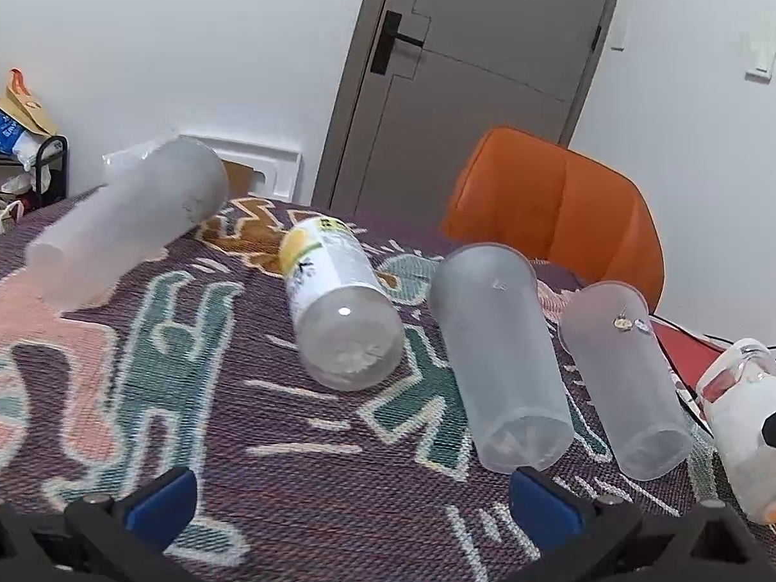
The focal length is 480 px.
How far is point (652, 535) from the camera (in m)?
0.08
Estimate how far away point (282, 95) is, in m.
1.40
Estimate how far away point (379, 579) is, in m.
0.18
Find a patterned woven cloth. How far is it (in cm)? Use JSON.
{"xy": [329, 494], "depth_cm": 21.4}
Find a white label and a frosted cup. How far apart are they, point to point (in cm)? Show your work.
White label: at (322, 257), depth ≈ 28.3 cm
Frosted cup: at (482, 300), depth ≈ 28.8 cm
Offset across the image ≈ 10.2 cm
Depth offset = 28.8 − 28.3 = 0.5 cm
Distance = √(offset across the image² + depth offset²) = √(10.2² + 0.5²) = 10.2 cm
